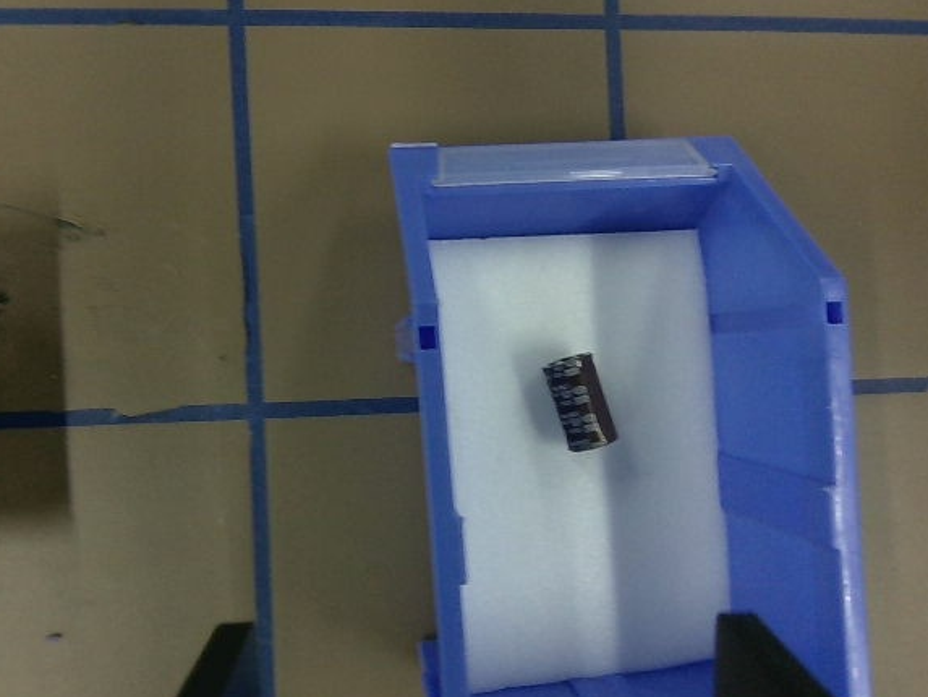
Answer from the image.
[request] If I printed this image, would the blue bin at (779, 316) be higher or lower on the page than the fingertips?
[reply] Higher
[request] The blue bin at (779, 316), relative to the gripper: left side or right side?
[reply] Right
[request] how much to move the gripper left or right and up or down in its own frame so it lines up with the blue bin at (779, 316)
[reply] 0.179 m to the right, 0.057 m up
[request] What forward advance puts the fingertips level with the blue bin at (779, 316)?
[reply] ~0.250 m
